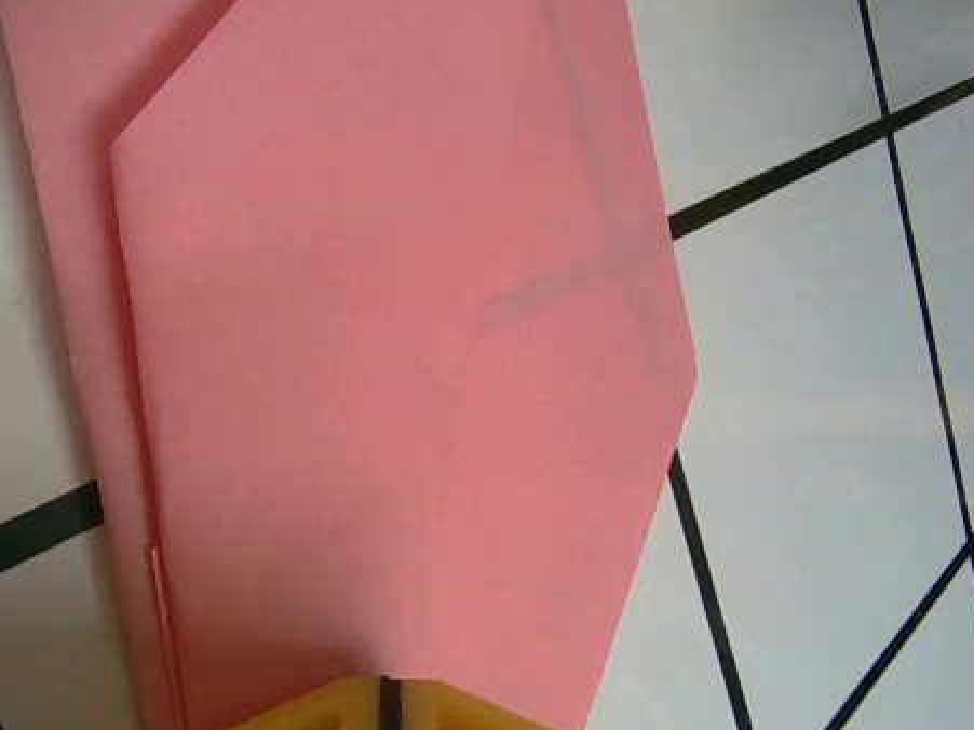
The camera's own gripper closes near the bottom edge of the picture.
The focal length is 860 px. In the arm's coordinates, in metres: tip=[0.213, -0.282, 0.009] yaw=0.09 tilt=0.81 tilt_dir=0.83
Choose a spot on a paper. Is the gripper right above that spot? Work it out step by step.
Paper: pixel (402, 322)
Going straight down, the gripper lands at: (366, 715)
Error right in the picture ≈ 0.005 m
Error up in the picture ≈ 0.045 m
Picture right, in the arm's axes = (cos(yaw), sin(yaw)) = (cos(0.09), sin(0.09)) = (0.996, 0.090)
Picture up, in the arm's axes = (-sin(yaw), cos(yaw)) = (-0.090, 0.996)
Move = error right * picture right + error up * picture up = 0.005 * (0.996, 0.090) + 0.045 * (-0.090, 0.996) = (0.001, 0.045) m
New position = tip + move = (0.213, -0.282) + (0.001, 0.045) = (0.214, -0.237) m
Length of the move = sqrt(0.001^2 + 0.045^2) = 0.045 m
Lined up (within 0.02 m)? 0.045 >= 0.02, so no
